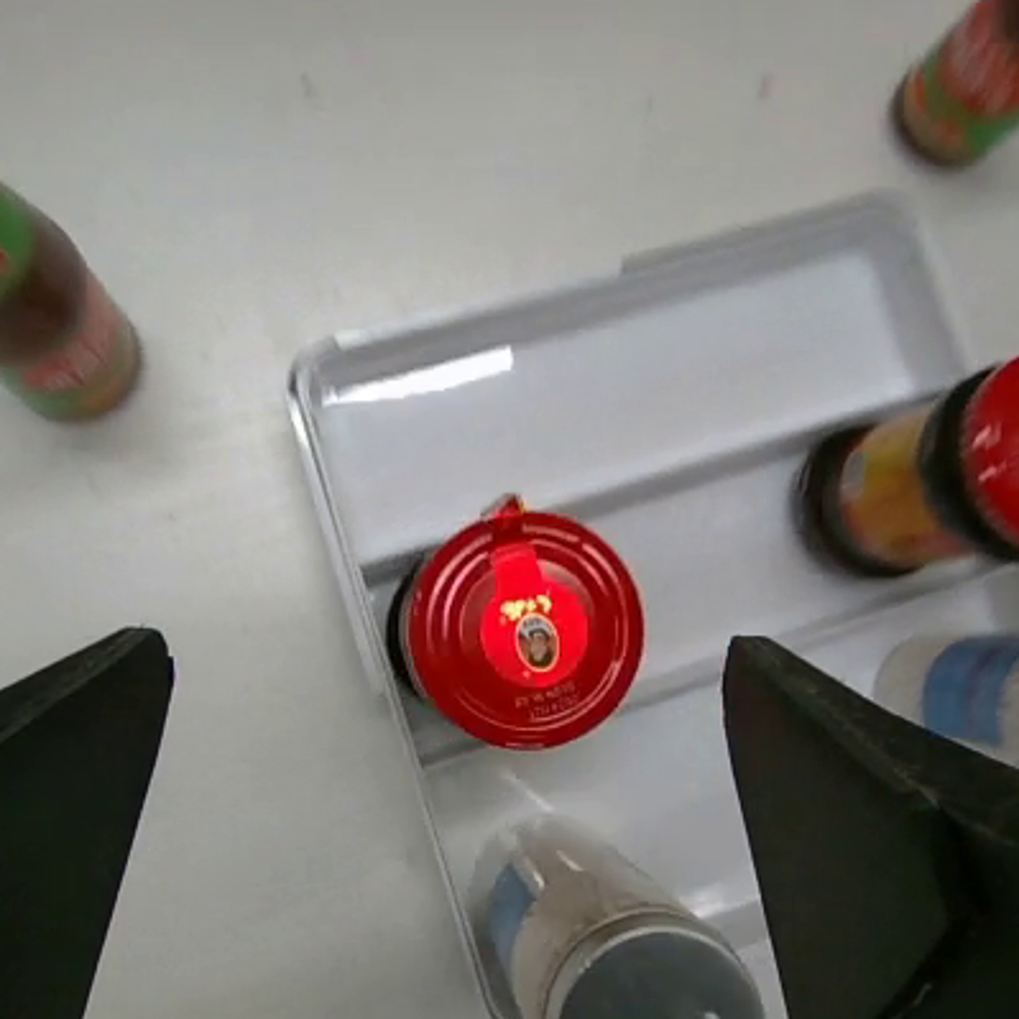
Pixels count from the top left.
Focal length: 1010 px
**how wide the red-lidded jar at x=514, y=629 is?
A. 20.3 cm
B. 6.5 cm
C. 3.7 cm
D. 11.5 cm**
B.

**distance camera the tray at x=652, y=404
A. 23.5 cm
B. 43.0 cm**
B.

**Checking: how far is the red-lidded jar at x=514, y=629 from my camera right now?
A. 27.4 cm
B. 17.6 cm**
A.

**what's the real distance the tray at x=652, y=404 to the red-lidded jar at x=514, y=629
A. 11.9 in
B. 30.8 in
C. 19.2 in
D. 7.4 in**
D.

